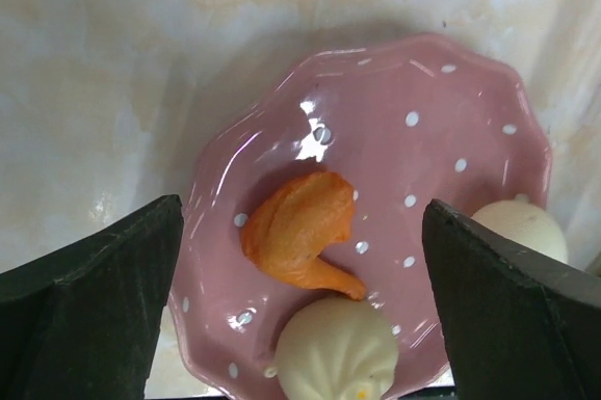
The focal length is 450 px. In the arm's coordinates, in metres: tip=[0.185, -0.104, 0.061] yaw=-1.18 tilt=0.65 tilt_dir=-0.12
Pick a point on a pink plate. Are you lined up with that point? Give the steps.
Pink plate: at (404, 114)
Spot straight below the gripper: (261, 168)
Error right in the image ≈ 0.066 m
Error up in the image ≈ 0.018 m
Image right, in the arm's axes = (cos(yaw), sin(yaw)) = (cos(-1.18), sin(-1.18)) = (0.381, -0.925)
Image up, in the arm's axes = (-sin(yaw), cos(yaw)) = (0.925, 0.381)
Move = error right × image right + error up × image up = 0.066 × (0.381, -0.925) + 0.018 × (0.925, 0.381) = (0.042, -0.054) m
New position = tip + move = (0.185, -0.104) + (0.042, -0.054) = (0.227, -0.158) m
Length of the move = √(0.042² + (-0.054)²) = 0.068 m
Lined up (within 0.02 m)? 0.068 ≥ 0.02, so no
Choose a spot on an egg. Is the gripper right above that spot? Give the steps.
Egg: at (518, 219)
Spot straight below the gripper: (261, 168)
Error right in the image ≈ 0.113 m
Error up in the image ≈ -0.028 m
Image right, in the arm's axes = (cos(yaw), sin(yaw)) = (cos(-1.18), sin(-1.18)) = (0.381, -0.925)
Image up, in the arm's axes = (-sin(yaw), cos(yaw)) = (0.925, 0.381)
Move = error right × image right + error up × image up = 0.113 × (0.381, -0.925) + (-0.028) × (0.925, 0.381) = (0.017, -0.115) m
New position = tip + move = (0.185, -0.104) + (0.017, -0.115) = (0.202, -0.219) m
Length of the move = √(0.017² + (-0.115)²) = 0.116 m
Lined up (within 0.02 m)? 0.116 ≥ 0.02, so no
